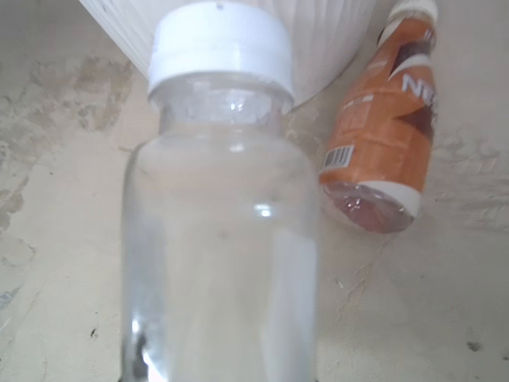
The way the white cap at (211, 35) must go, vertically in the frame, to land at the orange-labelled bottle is down.
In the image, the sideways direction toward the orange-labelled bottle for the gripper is right.
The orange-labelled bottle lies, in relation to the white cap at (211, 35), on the right side of it in the image.
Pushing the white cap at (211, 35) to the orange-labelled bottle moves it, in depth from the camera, farther
